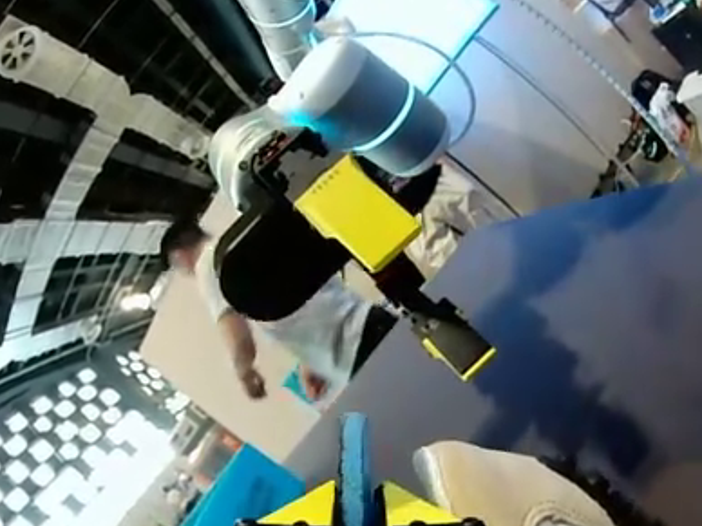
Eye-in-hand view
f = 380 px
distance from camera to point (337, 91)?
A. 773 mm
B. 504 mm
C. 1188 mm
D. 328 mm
D
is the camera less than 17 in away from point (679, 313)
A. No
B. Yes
B
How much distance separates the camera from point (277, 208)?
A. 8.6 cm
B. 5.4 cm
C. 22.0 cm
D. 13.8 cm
C
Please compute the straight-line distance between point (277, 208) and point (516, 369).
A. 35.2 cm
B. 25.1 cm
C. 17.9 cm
B
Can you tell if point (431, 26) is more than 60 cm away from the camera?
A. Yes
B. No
A
